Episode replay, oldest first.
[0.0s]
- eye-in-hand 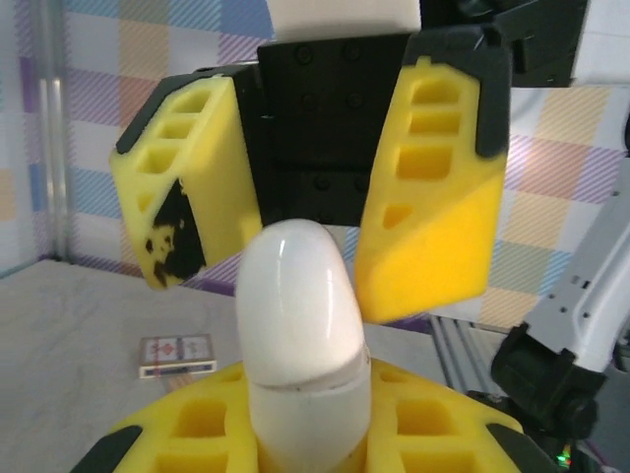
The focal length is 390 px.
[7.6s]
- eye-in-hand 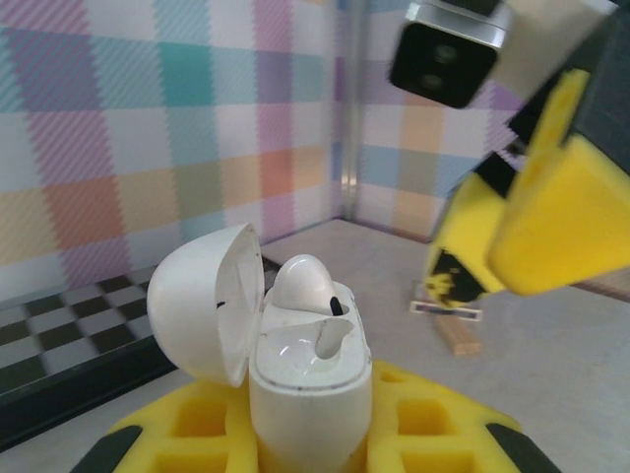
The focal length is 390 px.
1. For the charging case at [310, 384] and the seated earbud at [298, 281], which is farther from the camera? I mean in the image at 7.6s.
The seated earbud
